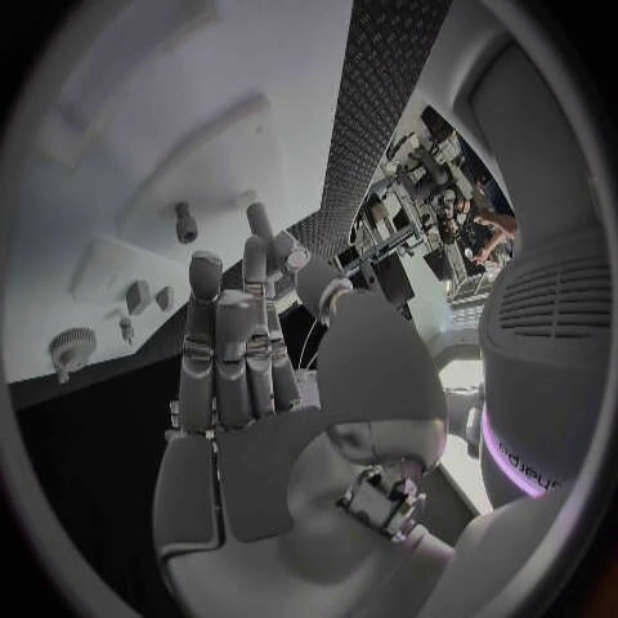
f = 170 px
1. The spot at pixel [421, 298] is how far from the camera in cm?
roughly 269.3 centimetres
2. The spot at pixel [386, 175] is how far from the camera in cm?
roughly 100.7 centimetres
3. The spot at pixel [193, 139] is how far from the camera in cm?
roughly 6.1 centimetres
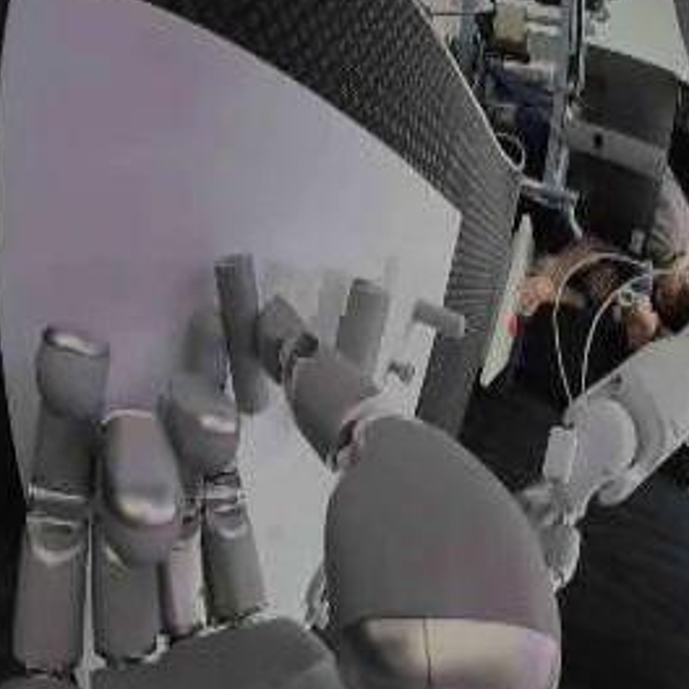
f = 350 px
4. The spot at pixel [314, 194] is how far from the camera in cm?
roughly 16.9 centimetres
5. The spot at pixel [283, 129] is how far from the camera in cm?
roughly 14.3 centimetres
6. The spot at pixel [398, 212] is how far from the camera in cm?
roughly 24.6 centimetres
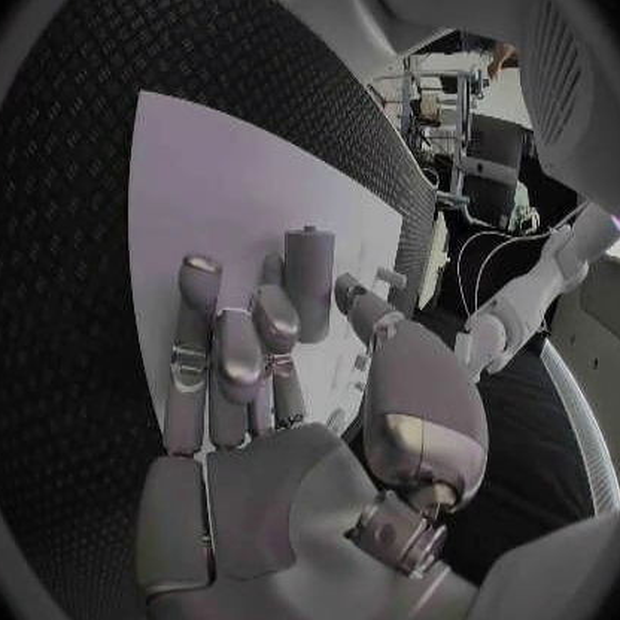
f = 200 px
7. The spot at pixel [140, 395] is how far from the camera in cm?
roughly 9.1 centimetres
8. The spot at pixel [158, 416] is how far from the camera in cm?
roughly 10.0 centimetres
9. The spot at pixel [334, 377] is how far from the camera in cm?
roughly 28.2 centimetres
